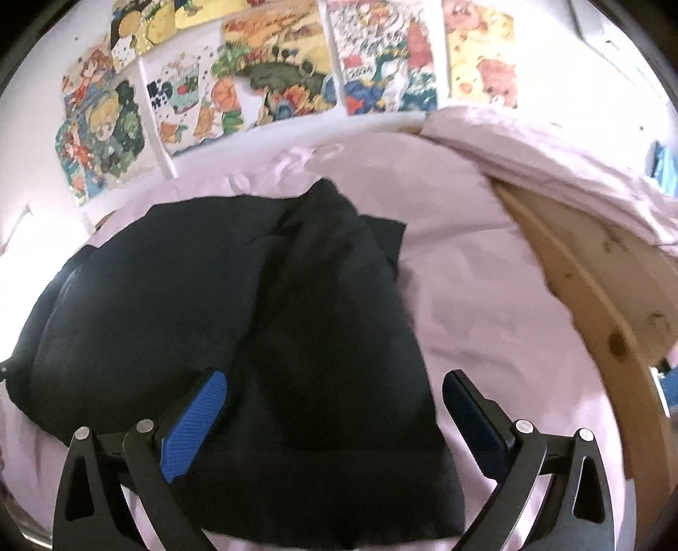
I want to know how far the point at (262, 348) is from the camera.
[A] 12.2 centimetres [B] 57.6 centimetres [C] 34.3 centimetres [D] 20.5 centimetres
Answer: A
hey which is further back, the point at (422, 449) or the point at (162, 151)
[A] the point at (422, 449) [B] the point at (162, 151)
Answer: B
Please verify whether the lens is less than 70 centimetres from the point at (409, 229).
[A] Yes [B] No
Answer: A
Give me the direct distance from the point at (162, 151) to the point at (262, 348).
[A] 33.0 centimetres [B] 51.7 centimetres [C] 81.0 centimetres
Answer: C
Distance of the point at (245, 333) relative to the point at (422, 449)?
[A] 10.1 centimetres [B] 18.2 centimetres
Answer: A
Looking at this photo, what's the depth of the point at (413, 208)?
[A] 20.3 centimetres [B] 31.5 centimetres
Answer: B
